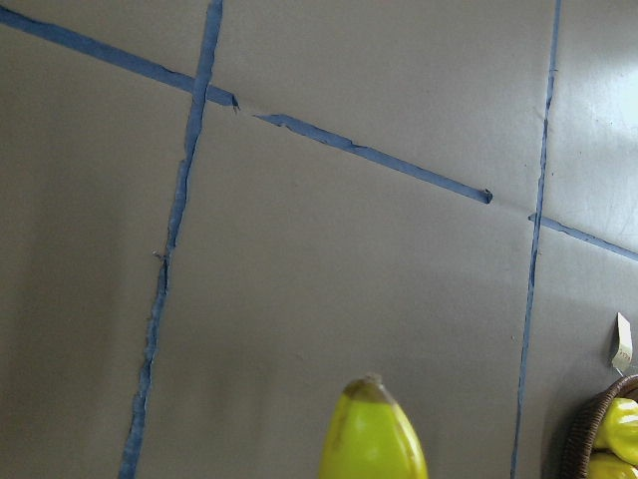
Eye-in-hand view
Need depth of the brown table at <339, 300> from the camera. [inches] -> 14 in from the camera.
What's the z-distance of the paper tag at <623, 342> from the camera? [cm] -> Around 61 cm.
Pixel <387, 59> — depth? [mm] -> Depth: 389 mm.
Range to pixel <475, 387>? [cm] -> Estimated at 45 cm.
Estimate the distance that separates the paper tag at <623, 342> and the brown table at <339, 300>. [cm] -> About 47 cm apart.
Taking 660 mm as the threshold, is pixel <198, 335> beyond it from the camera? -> nope
